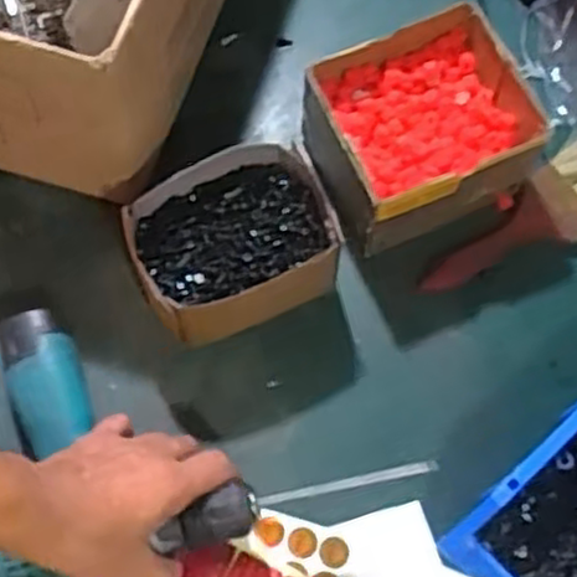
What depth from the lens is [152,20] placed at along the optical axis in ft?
1.896

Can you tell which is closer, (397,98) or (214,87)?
(397,98)

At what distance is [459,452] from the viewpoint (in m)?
0.652

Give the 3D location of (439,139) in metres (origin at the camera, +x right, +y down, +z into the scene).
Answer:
(0.121, -0.119, 0.691)

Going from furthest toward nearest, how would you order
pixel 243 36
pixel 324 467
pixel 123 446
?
pixel 243 36 → pixel 324 467 → pixel 123 446

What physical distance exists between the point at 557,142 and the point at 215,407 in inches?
14.70

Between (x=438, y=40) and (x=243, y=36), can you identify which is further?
(x=243, y=36)

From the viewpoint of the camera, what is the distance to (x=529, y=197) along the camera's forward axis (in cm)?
72.4

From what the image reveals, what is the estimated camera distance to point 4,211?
2.398ft

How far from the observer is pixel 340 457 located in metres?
0.654

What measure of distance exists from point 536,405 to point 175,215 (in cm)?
31.2

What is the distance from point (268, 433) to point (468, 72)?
0.331m

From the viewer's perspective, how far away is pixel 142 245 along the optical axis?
0.644m

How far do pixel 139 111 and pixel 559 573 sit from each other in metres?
0.444

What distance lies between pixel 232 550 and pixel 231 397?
0.374 feet

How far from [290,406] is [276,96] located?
0.926 ft

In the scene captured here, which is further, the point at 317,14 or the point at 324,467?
the point at 317,14

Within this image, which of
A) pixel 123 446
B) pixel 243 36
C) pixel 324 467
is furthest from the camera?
pixel 243 36

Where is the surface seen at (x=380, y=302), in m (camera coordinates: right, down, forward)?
(0.074, 0.011, 0.697)

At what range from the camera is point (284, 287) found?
0.682 metres

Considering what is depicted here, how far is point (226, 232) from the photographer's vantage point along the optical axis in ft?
2.168

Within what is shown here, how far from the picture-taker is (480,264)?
710mm

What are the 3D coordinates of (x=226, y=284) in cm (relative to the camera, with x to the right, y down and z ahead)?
(-4.6, -0.3, 64.6)
